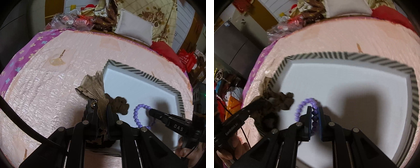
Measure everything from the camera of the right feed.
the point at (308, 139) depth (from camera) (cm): 6.5
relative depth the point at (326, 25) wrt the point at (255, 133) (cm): 9.6
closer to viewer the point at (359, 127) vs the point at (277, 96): point at (359, 127)
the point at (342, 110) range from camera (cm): 12.1
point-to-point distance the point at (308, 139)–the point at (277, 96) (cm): 14.0
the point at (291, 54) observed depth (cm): 29.1
